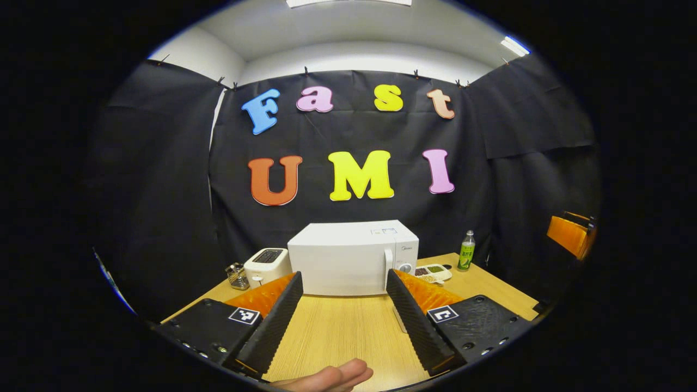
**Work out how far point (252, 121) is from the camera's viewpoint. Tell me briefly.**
It's 84.6 cm away.

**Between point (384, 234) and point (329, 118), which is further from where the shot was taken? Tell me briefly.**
Point (329, 118) is further.

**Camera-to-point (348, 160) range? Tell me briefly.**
I'd say 91.5 cm.

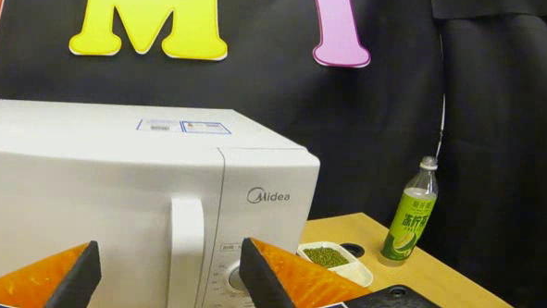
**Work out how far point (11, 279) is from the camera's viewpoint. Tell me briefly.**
It's 7.5 cm away.

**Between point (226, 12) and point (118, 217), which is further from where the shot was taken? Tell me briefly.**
Point (226, 12) is further.

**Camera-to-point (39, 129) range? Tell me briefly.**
I'd say 17.0 cm.

